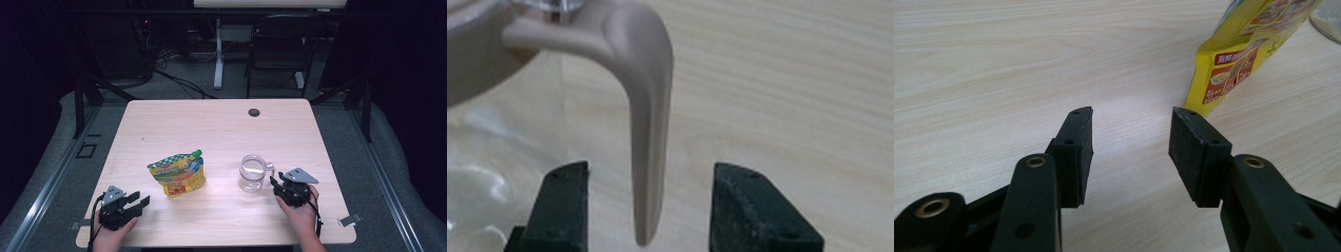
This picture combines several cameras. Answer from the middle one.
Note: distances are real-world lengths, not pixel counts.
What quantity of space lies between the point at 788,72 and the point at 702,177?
3.19 inches

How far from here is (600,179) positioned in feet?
0.577

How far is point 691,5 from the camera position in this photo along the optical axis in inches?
10.57

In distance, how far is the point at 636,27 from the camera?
0.289ft

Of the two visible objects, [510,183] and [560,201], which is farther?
[510,183]

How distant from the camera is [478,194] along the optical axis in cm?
16.4

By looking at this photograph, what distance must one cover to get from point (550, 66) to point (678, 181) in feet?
0.283

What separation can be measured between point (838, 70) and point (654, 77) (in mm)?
172

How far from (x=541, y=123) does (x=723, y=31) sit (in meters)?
0.111

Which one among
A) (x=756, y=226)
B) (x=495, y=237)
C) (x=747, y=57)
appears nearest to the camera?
(x=756, y=226)

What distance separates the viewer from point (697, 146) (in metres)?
0.193

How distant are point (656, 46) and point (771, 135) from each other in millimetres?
122

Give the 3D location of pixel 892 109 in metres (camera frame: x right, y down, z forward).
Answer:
(0.098, -0.006, 0.224)

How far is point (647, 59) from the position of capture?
89mm

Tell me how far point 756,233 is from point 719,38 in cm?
18.3

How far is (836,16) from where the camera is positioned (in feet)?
0.907

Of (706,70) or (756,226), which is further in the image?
(706,70)

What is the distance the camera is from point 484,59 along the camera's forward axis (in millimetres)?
85

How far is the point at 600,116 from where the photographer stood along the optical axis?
200 mm

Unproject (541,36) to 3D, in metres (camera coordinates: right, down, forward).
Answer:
(-0.024, -0.016, 0.086)

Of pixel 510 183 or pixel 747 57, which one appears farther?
pixel 747 57

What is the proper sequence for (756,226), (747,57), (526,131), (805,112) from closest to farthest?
1. (756,226)
2. (526,131)
3. (805,112)
4. (747,57)

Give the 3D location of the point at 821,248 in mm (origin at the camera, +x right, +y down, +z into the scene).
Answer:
(23, 19, 74)
